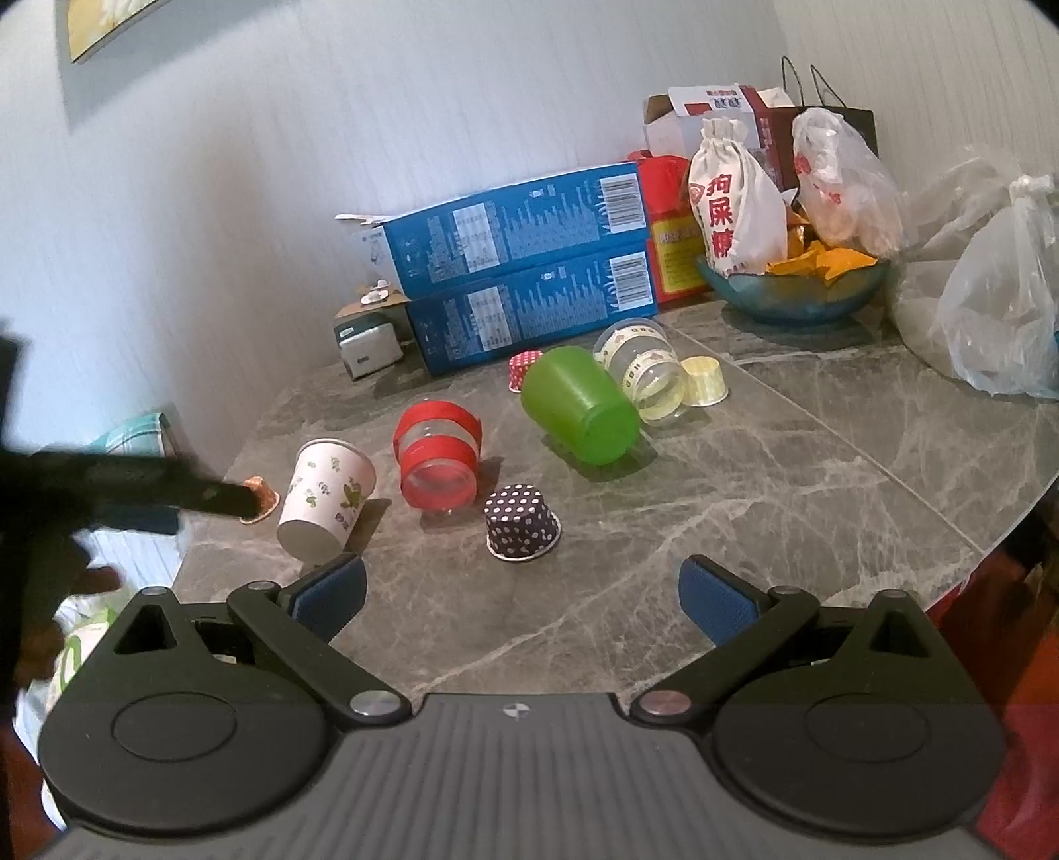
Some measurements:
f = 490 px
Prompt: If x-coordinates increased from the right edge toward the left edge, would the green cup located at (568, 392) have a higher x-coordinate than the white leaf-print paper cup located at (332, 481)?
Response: No.

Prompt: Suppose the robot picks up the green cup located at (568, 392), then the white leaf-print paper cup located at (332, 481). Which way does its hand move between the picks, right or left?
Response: Left.

